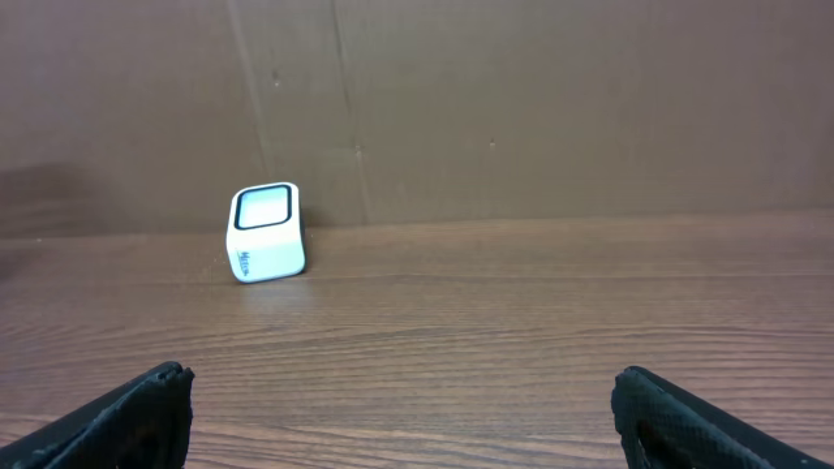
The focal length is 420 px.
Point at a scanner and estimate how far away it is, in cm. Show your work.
Position in the image: (266, 233)
Opposite edges: (226, 237), (302, 228)
Apparent span = sqrt((302 - 226)**2 + (237 - 228)**2) = 77 px
True span ~ 9.2 cm
Depth = focal length * true span / apparent span = 420 * 9.2 / 77 = 50.2 cm
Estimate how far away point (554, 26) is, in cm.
51.1
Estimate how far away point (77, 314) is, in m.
0.503
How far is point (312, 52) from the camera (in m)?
0.565
